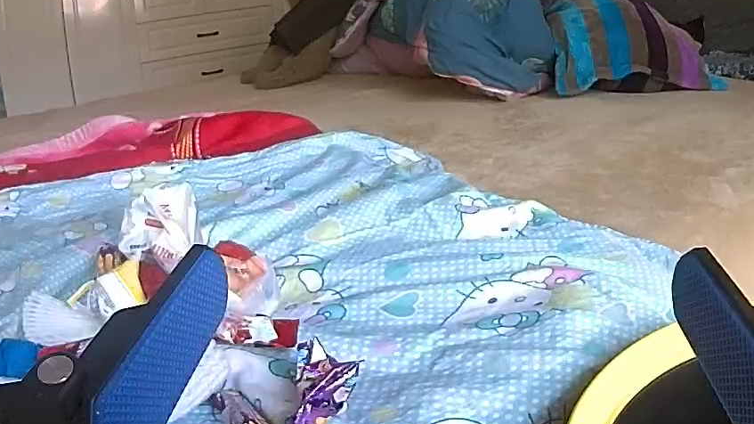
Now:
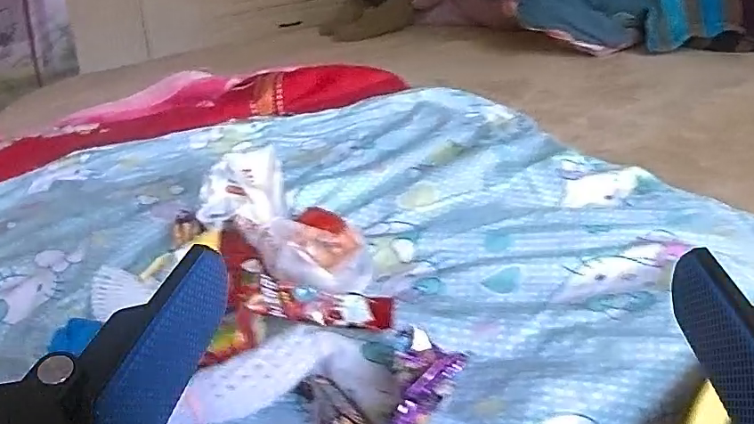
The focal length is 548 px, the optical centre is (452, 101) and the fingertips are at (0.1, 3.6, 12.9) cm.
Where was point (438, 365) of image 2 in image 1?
[333, 374]
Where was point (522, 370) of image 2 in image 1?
[416, 381]
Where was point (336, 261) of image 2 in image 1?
[244, 285]
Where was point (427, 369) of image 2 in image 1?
[324, 378]
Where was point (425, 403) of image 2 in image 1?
[323, 406]
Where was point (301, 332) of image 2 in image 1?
[213, 350]
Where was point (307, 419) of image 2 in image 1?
out of view
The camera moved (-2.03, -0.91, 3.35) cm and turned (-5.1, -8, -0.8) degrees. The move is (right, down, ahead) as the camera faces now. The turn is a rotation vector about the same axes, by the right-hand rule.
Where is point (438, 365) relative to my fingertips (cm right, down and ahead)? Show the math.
In image 1: (333, 374)
Lens distortion: too large to triangulate
Estimated depth ≈ 24.4 cm
Right of the camera ≈ -0.7 cm
Down from the camera ≈ 12.8 cm
From the fingertips = (right, down, depth) - fingertips = (-0.7, 12.8, 24.4) - (0.1, 3.6, 12.9) = (-0.8, 9.2, 11.5) cm
Is that point where the fingertips would close? no
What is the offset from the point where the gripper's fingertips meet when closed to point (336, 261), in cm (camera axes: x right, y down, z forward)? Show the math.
In image 1: (244, 285)
Lens distortion: too large to triangulate
Estimated depth ≈ 33.1 cm
Right of the camera ≈ -7.3 cm
Down from the camera ≈ 10.1 cm
From the fingertips = (right, down, depth) - fingertips = (-7.3, 10.1, 33.1) - (0.1, 3.6, 12.9) = (-7.4, 6.5, 20.2) cm
Is that point where the fingertips would close? no
